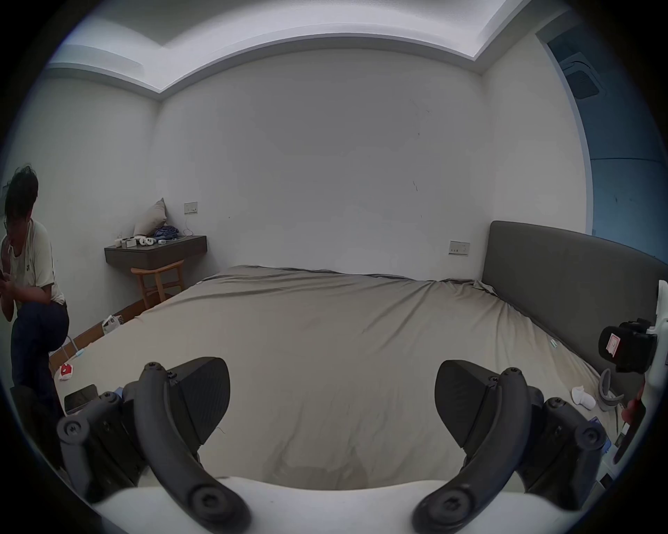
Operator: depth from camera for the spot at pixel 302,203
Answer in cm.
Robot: 131.3 centimeters.
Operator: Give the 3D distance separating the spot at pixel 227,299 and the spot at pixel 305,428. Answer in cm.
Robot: 76.1 centimeters.
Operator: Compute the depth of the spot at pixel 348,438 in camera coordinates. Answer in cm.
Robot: 30.5 centimeters.
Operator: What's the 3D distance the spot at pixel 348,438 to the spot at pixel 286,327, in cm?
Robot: 47.6 centimeters.
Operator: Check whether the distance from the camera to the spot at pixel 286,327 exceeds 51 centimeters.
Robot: Yes.
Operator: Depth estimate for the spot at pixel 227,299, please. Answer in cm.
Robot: 89.0 centimeters.
